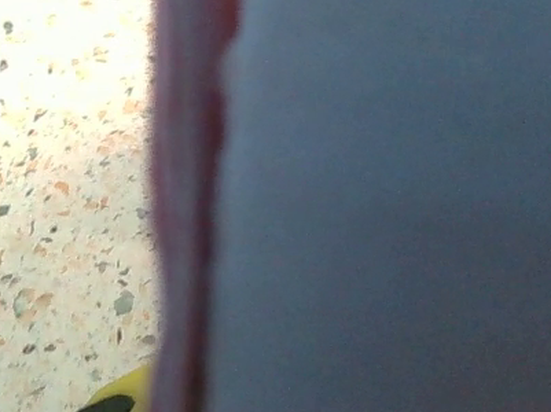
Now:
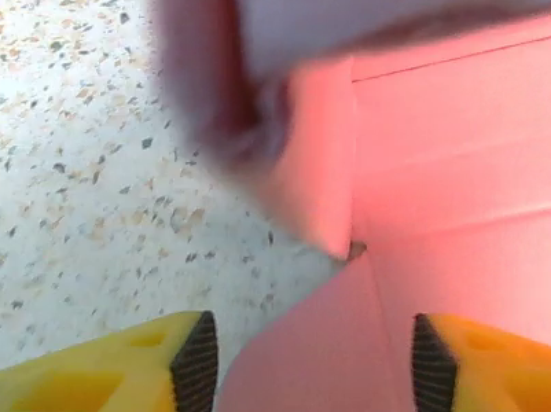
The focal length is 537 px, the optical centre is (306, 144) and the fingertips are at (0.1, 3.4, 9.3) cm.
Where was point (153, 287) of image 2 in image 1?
out of view
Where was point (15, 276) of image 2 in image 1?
out of view
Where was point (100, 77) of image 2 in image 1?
out of view
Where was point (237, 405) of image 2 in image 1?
out of view
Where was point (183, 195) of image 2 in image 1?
[33, 274]
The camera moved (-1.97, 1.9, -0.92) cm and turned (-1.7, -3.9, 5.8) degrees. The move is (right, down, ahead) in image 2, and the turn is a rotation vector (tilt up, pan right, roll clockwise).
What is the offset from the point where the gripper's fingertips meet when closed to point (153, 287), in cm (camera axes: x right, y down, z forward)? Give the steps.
Match in image 1: out of view, so can't triangulate
Depth by eye ≈ 12.9 cm
Right of the camera = (x - centre x) · depth / focal length = (153 - 306) · 12.9 / 537 = -3.7 cm
Down from the camera = (y - centre y) · depth / focal length = (287 - 144) · 12.9 / 537 = 3.4 cm
Offset = (right, down, depth) - fingertips = (-3.7, 3.4, 12.9) - (0.1, 3.4, 9.3) = (-3.8, 0.0, 3.6) cm
Between the fingers? no
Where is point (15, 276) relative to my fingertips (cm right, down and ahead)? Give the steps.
Match in image 1: out of view, so can't triangulate
Depth by eye ≈ 13.7 cm
Right of the camera = (x - centre x) · depth / focal length = (15 - 306) · 13.7 / 537 = -7.4 cm
Down from the camera = (y - centre y) · depth / focal length = (276 - 144) · 13.7 / 537 = 3.4 cm
Offset = (right, down, depth) - fingertips = (-7.4, 3.4, 13.7) - (0.1, 3.4, 9.3) = (-7.5, 0.0, 4.4) cm
Between the fingers? no
